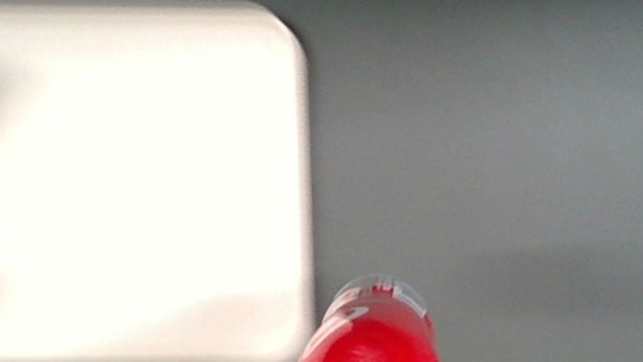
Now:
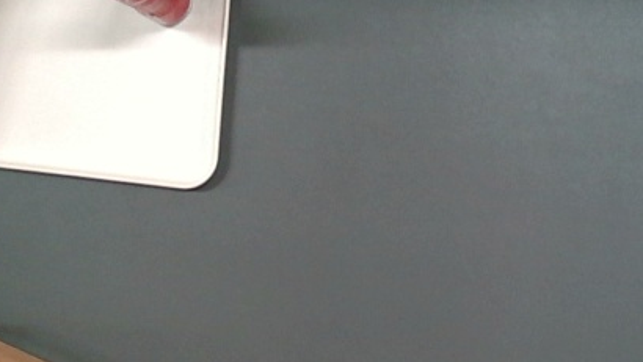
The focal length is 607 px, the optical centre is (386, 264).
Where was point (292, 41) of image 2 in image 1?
[389, 164]
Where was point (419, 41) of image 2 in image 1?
[549, 147]
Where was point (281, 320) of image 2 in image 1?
out of view
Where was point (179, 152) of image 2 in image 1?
[257, 320]
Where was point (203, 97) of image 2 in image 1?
[280, 249]
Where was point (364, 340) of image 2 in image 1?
out of view
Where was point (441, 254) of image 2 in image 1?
out of view
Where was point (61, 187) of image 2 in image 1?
out of view
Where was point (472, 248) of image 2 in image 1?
out of view
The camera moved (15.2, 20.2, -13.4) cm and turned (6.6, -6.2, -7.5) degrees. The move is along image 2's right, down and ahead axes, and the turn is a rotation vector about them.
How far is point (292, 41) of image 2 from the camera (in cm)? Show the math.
Match in image 1: (389, 164)
Lens distortion: small
Corrected for the turn = (389, 164) rotated by (-6.6, 6.2, 7.5) degrees = (463, 240)
Shift in y = 240 - 41 = 199 px
Pixels from centre = 240 - 264 = -24 px
Depth = (focal length · move down - pixels from centre · move ahead) / shift = (607 · 20.2 - (-24) · (-13.4)) / 199 = (12261.4 - 321.6) / 199 = 11939.8 / 199 = 60.0 cm
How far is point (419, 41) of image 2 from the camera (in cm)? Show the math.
Match in image 1: (549, 147)
Lens distortion: small
Corrected for the turn = (549, 147) rotated by (-6.6, 6.2, 7.5) degrees = (629, 242)
Shift in x = 629 - 419 = 210 px
Pixels from centre = 629 - 386 = 243 px
Depth = (focal length · move right - pixels from centre · move ahead) / shift = (607 · 15.2 - 243 · (-13.4)) / 210 = (9226.4 - (-3256.2)) / 210 = 12482.6 / 210 = 59.4 cm
